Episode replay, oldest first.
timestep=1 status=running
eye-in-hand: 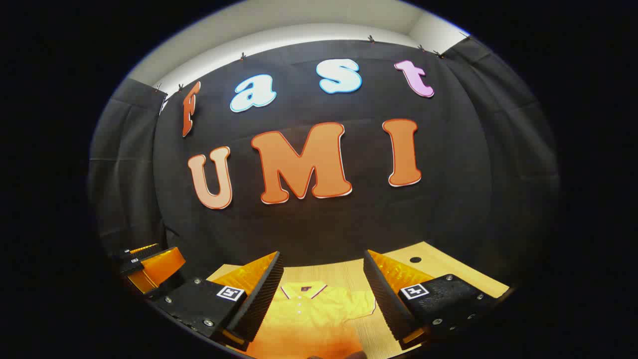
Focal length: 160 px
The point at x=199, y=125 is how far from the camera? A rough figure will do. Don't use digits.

fifty-seven centimetres

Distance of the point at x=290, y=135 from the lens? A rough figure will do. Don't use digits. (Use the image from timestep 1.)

fifty-eight centimetres

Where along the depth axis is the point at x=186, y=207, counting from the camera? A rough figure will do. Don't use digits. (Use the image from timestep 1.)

fifty-eight centimetres

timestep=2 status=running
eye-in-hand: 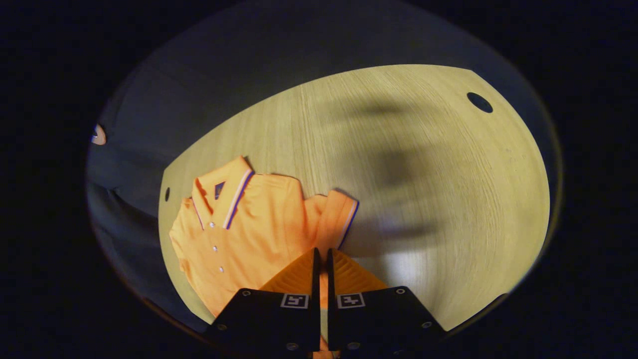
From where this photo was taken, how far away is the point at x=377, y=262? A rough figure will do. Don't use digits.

fourteen centimetres

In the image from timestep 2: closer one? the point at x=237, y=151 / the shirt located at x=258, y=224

the shirt located at x=258, y=224

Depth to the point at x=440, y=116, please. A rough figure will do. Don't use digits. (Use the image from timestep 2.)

fifteen centimetres

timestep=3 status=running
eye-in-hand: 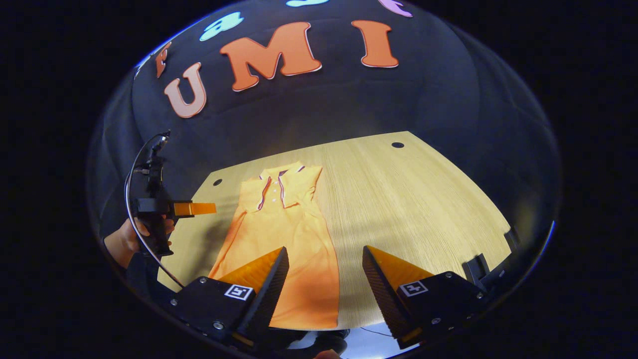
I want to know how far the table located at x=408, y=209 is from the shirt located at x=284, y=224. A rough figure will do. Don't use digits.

thirty centimetres

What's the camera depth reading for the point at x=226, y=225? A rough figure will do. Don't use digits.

forty centimetres

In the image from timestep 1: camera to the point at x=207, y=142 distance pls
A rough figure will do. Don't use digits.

fifty-eight centimetres

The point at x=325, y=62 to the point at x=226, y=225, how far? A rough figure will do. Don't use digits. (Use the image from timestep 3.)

seventy-two centimetres

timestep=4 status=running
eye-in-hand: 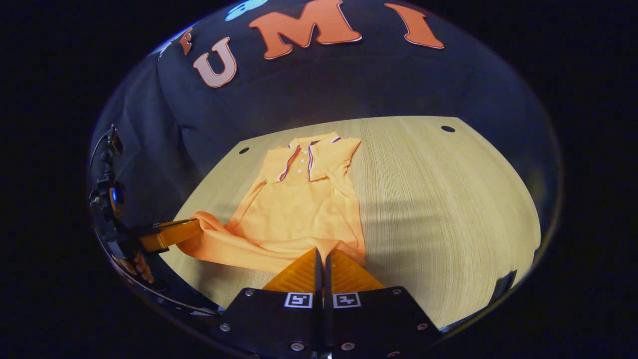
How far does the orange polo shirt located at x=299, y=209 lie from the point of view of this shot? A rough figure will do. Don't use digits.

thirty centimetres

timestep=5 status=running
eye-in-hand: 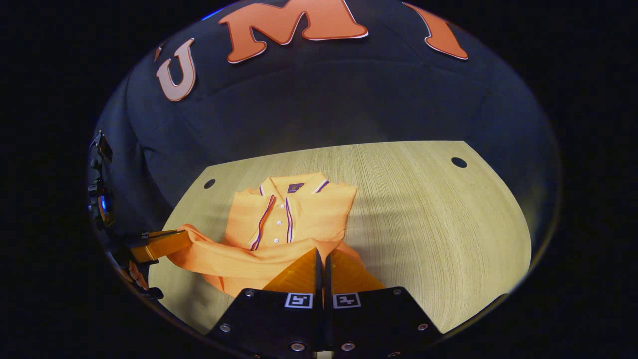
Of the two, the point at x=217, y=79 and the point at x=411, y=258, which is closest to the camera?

the point at x=411, y=258

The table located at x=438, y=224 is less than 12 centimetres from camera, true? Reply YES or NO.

NO

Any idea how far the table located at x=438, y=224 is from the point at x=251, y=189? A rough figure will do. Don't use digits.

forty-five centimetres

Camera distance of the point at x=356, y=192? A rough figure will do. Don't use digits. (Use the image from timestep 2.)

seventeen centimetres

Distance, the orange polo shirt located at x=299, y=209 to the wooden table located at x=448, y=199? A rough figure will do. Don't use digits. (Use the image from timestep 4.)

twenty-eight centimetres

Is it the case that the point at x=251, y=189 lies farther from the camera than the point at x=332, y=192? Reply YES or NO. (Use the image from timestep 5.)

YES

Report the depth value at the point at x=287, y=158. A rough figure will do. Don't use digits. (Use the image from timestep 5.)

fifty centimetres

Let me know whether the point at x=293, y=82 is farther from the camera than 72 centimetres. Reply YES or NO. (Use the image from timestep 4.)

NO

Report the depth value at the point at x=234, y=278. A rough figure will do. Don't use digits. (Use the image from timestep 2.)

eighteen centimetres

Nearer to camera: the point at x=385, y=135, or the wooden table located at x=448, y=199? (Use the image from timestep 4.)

the wooden table located at x=448, y=199

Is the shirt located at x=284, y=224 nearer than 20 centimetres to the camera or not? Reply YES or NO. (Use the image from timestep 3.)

NO

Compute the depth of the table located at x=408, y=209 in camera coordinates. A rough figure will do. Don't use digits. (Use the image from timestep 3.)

thirty-three centimetres

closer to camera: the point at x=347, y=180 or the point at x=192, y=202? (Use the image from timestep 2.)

the point at x=347, y=180

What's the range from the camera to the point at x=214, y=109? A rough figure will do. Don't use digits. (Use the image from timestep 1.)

fifty-seven centimetres

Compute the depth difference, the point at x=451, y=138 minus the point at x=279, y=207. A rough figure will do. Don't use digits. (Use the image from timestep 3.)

nine centimetres

